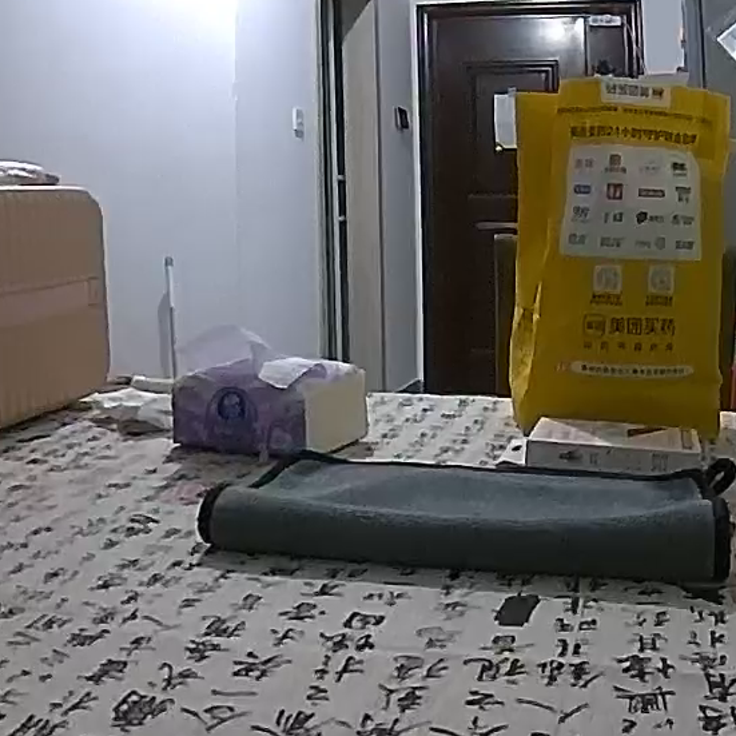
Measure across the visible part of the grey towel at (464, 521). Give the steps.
True span ~ 29.1 cm
Edges: (199, 518), (729, 525)
Span in pixels = sqrt((729 - 199)**2 + (525 - 518)**2) = 530 px
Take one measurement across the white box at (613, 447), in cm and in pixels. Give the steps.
True span ~ 13.2 cm
Edges: (527, 442), (703, 453)
Span in pixels = sqrt((703 - 527)**2 + (453 - 442)**2) = 176 px
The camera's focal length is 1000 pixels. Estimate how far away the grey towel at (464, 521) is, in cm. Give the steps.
Distance from the camera = focal length * true span / span in pixels = 1000 * 29.1 / 530 = 54.9 cm
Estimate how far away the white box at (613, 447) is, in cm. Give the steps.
Distance from the camera = focal length * true span / span in pixels = 1000 * 13.2 / 176 = 75.0 cm
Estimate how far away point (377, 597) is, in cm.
49.2
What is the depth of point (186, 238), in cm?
322.4
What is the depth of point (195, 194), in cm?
318.0
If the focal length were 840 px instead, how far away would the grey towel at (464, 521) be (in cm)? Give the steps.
Distance from the camera = focal length * true span / span in pixels = 840 * 29.1 / 530 = 46.1 cm
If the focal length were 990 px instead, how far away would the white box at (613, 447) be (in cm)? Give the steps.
Distance from the camera = focal length * true span / span in pixels = 990 * 13.2 / 176 = 74.2 cm
